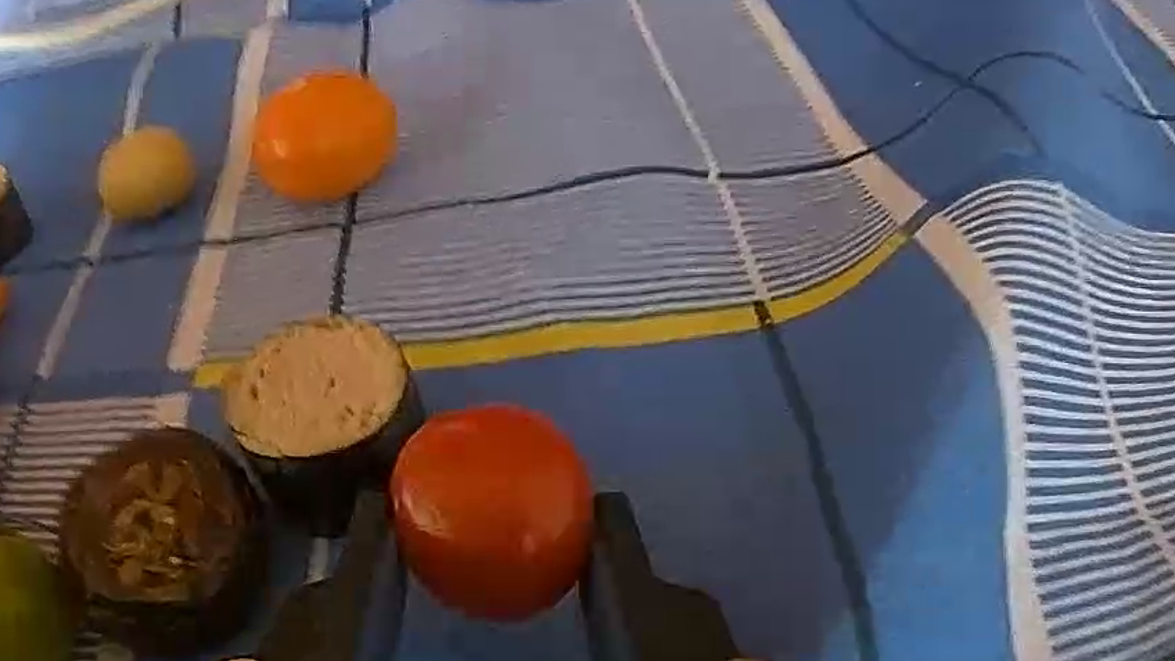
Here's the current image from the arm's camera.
Is the small orange located at (327, 126) too wide to grasp if the fingers open to 3 inches?
=> no
Assess: is the red tomato located at (489, 488) too wide for a finger spread of 3 inches?
=> no
The red tomato located at (489, 488) is staying where it is; to get the small orange located at (327, 126) there, must it go farther from the camera or closer to it?
=> closer
Is the small orange located at (327, 126) down or up from the red tomato located at (489, 488) as it appears in the image?
=> up
Does the small orange located at (327, 126) have to move left or right to be centred horizontally in the picture?
=> right
